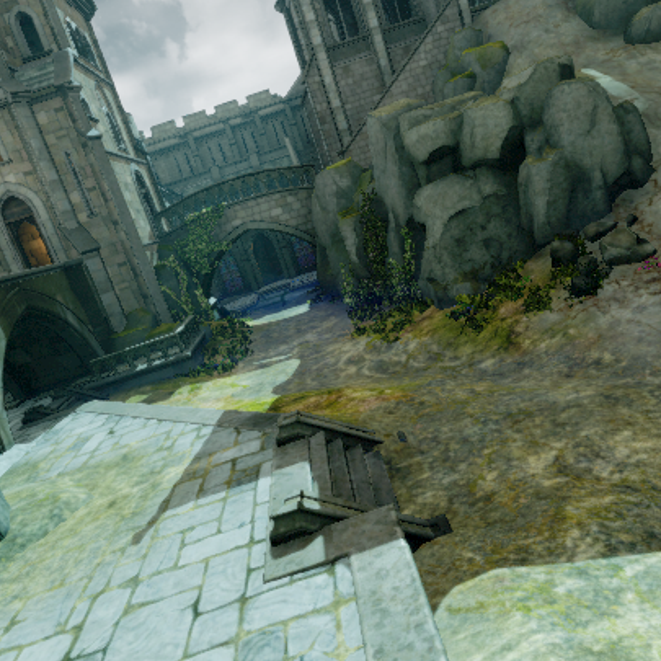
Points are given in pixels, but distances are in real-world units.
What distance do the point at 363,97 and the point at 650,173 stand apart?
1825cm

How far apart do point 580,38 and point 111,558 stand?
2527cm

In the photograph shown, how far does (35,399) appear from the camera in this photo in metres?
22.2

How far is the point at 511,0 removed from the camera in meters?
25.2

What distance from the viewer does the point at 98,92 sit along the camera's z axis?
26.9 metres

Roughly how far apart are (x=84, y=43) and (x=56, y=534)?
2654 centimetres

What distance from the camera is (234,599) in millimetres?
6425

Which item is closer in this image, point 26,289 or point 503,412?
point 503,412

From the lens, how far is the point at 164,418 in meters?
13.9

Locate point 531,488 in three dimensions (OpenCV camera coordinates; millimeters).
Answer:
(3004, 2343, 7888)

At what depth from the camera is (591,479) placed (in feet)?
25.4

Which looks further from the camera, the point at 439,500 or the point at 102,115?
the point at 102,115

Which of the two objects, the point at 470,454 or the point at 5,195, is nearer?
the point at 470,454

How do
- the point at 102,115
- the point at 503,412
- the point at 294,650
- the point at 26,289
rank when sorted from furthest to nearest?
the point at 102,115, the point at 26,289, the point at 503,412, the point at 294,650

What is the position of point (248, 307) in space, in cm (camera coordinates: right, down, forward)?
(-597, -176, 3843)

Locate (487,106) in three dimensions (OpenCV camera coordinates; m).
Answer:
(5.30, -7.56, 17.25)

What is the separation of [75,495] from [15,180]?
18.4 metres

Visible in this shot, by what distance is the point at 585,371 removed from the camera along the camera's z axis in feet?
39.5

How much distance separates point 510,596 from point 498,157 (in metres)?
15.5

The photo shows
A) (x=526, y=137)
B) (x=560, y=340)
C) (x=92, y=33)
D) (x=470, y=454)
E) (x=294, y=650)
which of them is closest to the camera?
(x=294, y=650)

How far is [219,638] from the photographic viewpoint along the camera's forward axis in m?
5.90

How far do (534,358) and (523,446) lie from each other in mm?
5284

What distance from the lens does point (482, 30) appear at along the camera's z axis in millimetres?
25561
